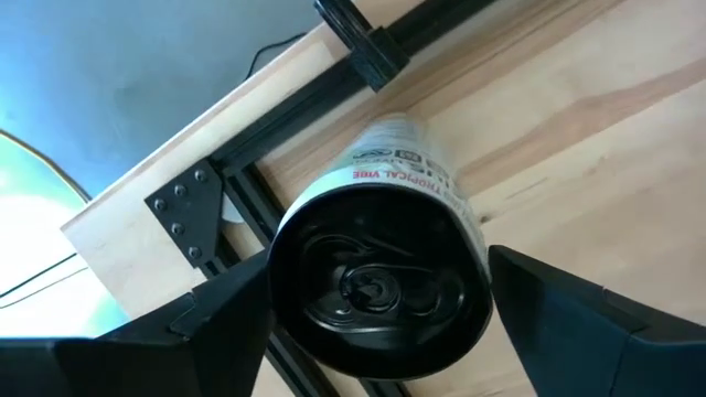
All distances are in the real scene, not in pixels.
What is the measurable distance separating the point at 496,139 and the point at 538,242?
74 mm

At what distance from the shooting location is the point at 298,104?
21.7 centimetres

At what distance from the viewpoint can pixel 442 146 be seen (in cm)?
22.5

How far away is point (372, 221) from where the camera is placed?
0.308 ft

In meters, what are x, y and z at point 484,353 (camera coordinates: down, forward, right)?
(0.112, 0.263, 0.096)

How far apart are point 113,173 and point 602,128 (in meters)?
1.50

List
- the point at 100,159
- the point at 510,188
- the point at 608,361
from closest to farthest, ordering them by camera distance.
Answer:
the point at 608,361
the point at 510,188
the point at 100,159

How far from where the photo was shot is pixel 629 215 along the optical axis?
0.712 ft

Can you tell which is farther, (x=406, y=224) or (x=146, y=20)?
(x=146, y=20)

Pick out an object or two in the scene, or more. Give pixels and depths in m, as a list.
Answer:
- black frame rail (364, 44): 0.187 m

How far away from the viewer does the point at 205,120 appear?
246 mm

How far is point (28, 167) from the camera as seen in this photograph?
4.475 ft

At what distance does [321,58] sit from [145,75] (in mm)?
1207

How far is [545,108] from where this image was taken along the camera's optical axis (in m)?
0.21

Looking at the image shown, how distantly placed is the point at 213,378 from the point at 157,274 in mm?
257

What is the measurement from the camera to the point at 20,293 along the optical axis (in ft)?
1.84

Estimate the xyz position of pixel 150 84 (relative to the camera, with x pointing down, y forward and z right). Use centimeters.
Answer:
(-38.8, 117.2, -67.8)

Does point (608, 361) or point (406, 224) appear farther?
point (406, 224)
